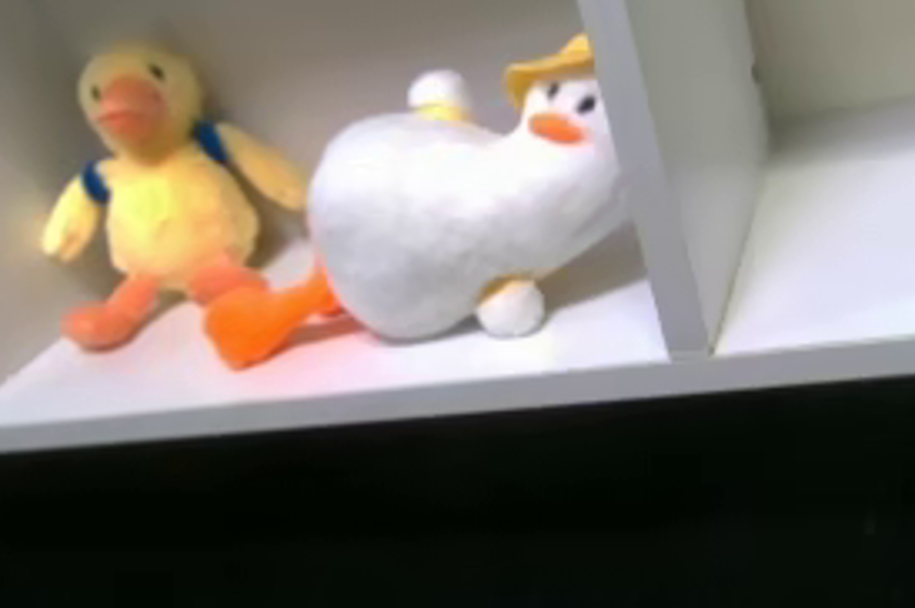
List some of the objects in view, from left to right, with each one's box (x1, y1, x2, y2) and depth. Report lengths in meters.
yellow plush duck: [43, 43, 307, 351], 0.468 m
white plush duck: [207, 37, 624, 367], 0.352 m

